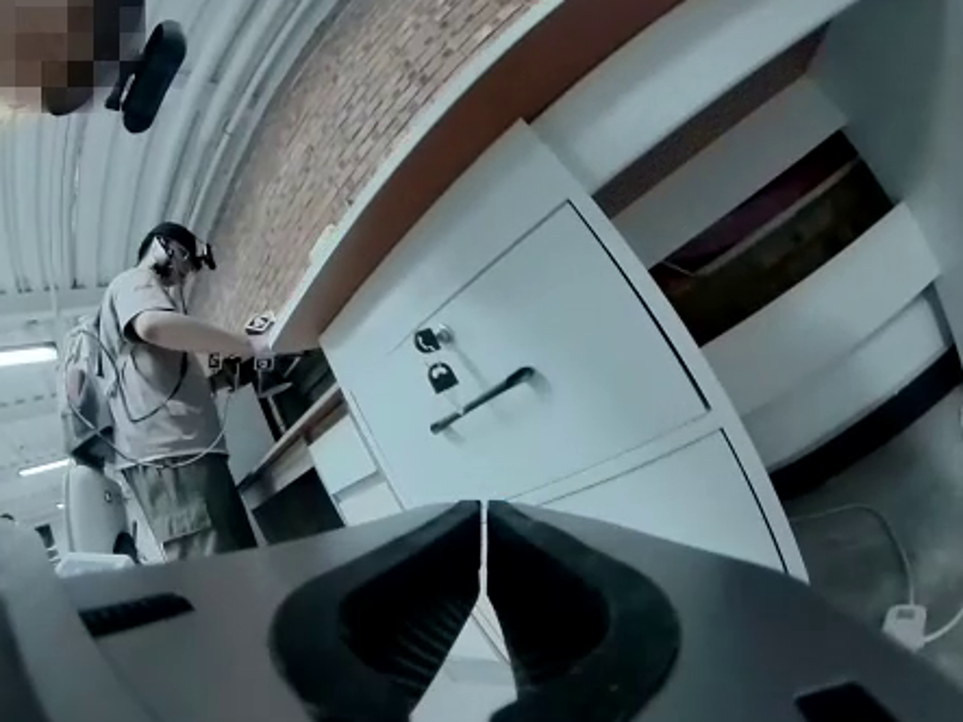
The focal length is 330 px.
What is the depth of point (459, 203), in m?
0.26
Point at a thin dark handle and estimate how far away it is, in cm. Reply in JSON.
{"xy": [514, 379], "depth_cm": 24.1}
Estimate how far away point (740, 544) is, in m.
0.18
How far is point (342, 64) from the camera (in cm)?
111.5
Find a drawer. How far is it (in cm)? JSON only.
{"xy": [553, 305], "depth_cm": 23.4}
